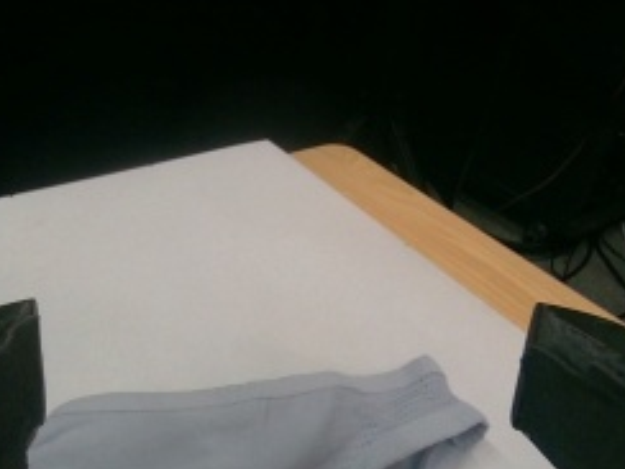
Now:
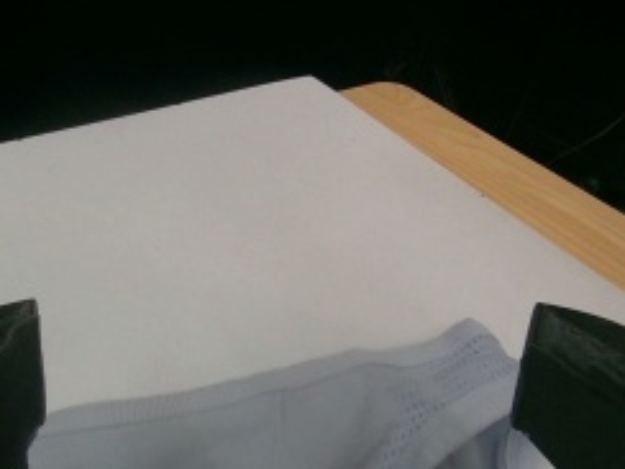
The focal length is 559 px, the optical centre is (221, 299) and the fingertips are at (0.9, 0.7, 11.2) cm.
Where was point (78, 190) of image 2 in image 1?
[64, 241]
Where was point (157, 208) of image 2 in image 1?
[133, 257]
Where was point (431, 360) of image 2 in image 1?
[391, 389]
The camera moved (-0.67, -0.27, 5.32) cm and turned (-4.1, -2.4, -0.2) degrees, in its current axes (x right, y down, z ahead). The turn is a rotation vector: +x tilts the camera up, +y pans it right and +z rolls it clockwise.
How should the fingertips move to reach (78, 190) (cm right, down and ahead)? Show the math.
In image 1: (64, 241)
Lens distortion: small, but the shift is too small to rely on once the turn is undone
Estimated depth ≈ 35.1 cm
Right of the camera = (x - centre x) × depth / focal length = (78 - 221) × 35.1 / 559 = -9.0 cm
Down from the camera = (y - centre y) × depth / focal length = (190 - 299) × 35.1 / 559 = -6.8 cm
Offset = (right, down, depth) - fingertips = (-9.0, -6.8, 35.1) - (0.9, 0.7, 11.2) = (-9.9, -7.5, 23.9) cm
Between the fingers? no
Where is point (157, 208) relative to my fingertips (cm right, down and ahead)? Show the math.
In image 1: (133, 257)
Lens distortion: small
With the camera's turn undone = (133, 257) rotated by (4.1, 2.4, 0.2) degrees = (156, 217)
Parallax in y = 217 - 208 = 9 px, too small to triangulate
Estimated depth ≈ 34.1 cm
Right of the camera = (x - centre x) × depth / focal length = (157 - 221) × 34.1 / 559 = -3.9 cm
Down from the camera = (y - centre y) × depth / focal length = (208 - 299) × 34.1 / 559 = -5.6 cm
Offset = (right, down, depth) - fingertips = (-3.9, -5.6, 34.1) - (0.9, 0.7, 11.2) = (-4.8, -6.3, 22.9) cm
Between the fingers? no
